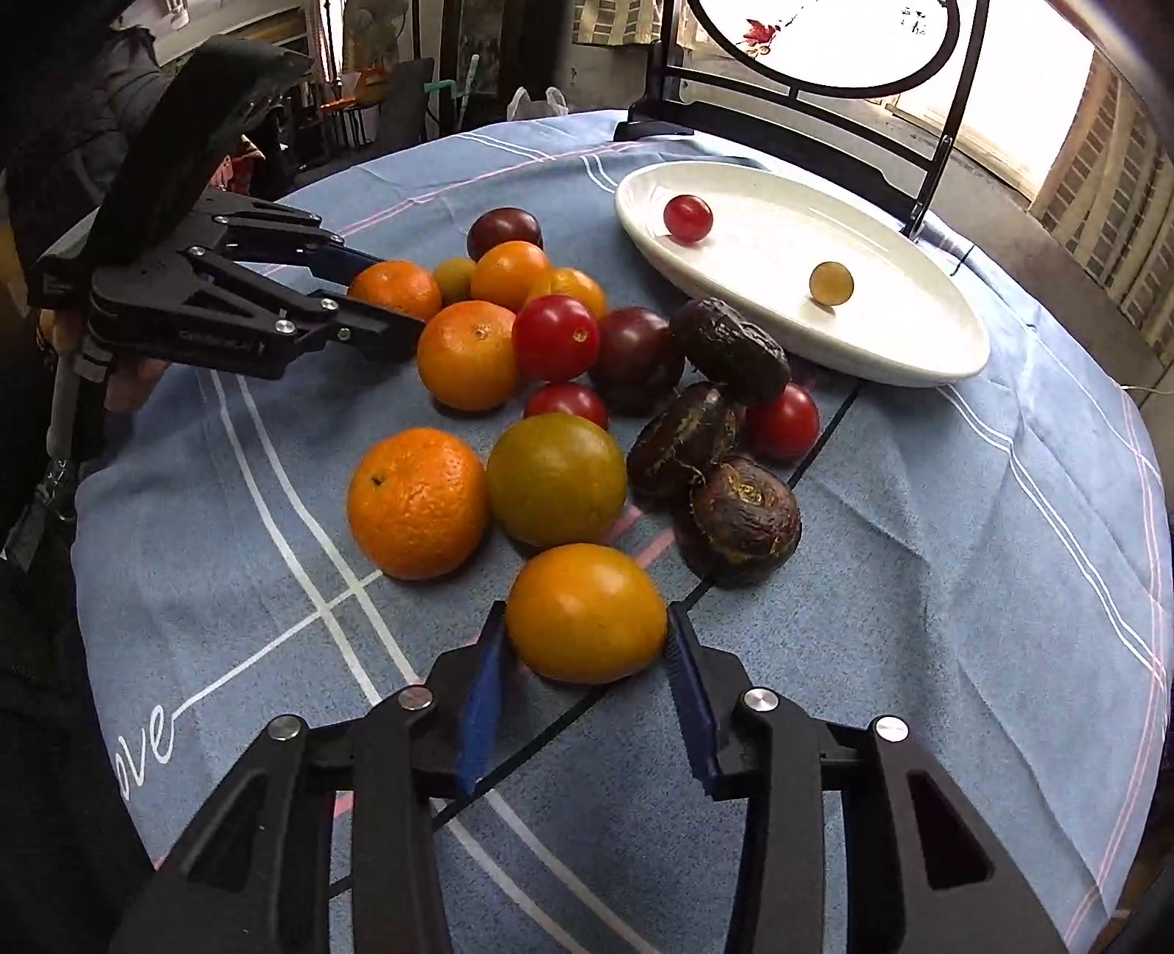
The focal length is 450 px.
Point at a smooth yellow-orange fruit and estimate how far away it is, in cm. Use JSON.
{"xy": [585, 614], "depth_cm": 9.9}
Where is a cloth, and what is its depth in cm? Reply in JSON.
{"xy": [923, 577], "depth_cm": 12.5}
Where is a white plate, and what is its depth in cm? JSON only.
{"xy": [907, 329], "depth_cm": 21.8}
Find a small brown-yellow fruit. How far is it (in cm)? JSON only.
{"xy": [833, 282], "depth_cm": 20.4}
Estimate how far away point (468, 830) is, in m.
0.090
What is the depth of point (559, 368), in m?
0.140
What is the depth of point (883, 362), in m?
0.153
